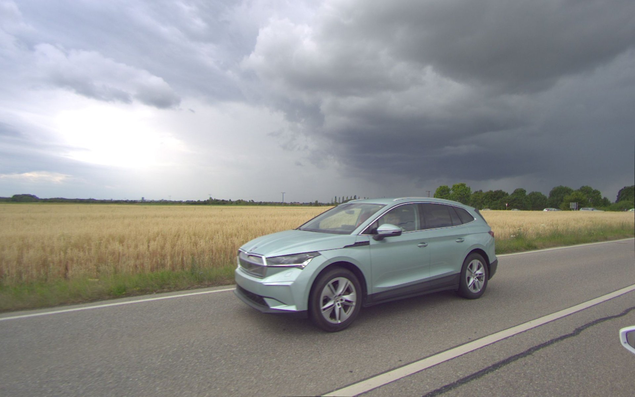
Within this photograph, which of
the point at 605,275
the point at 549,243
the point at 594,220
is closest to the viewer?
the point at 605,275

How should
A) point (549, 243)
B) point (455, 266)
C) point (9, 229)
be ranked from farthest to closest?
point (549, 243), point (9, 229), point (455, 266)

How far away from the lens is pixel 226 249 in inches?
316

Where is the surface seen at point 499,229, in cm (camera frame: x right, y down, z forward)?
(321, 48, 581)

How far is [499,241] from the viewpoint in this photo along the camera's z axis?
5.79 meters

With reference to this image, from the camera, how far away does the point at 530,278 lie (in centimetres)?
669

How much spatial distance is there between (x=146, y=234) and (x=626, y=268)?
11.6m

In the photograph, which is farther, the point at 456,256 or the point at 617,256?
the point at 617,256

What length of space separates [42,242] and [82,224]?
285cm

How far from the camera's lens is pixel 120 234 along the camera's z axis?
8.00 m

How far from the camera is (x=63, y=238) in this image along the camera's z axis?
696 centimetres

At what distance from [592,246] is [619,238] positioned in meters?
5.14

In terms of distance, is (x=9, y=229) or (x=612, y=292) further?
(x=9, y=229)

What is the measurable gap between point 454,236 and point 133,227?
8331 millimetres

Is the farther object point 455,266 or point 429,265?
point 455,266

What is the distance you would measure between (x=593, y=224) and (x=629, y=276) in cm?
1556

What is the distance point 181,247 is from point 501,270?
22.1 ft

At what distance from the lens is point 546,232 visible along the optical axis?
14.5 m

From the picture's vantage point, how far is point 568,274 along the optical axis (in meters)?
7.13

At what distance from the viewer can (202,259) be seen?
7.59m

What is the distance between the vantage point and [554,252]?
10.7 m

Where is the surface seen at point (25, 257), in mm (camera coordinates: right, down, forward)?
(-5568, 1030, 6151)

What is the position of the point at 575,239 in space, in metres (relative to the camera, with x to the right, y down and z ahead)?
(11.68, 1.70, 14.85)
